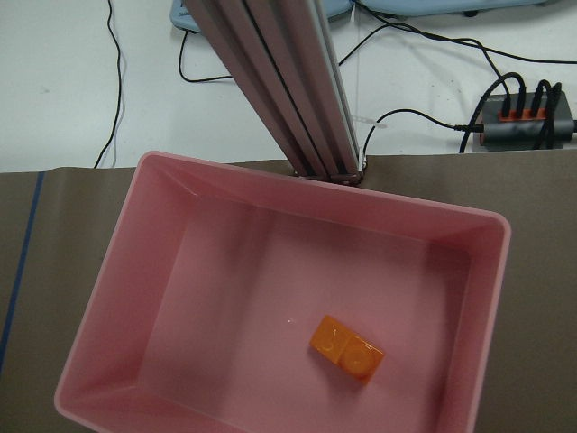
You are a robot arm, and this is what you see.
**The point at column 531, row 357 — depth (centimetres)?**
The point at column 531, row 357 sits about 35.6 cm away.

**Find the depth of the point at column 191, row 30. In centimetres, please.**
66.9 cm, roughly.

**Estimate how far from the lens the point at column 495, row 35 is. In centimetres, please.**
It's roughly 55.1 cm from the lens.

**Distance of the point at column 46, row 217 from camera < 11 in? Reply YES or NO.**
NO

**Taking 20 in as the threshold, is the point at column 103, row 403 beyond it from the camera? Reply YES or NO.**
NO

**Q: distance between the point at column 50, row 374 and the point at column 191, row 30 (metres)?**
Estimated: 0.530 m.

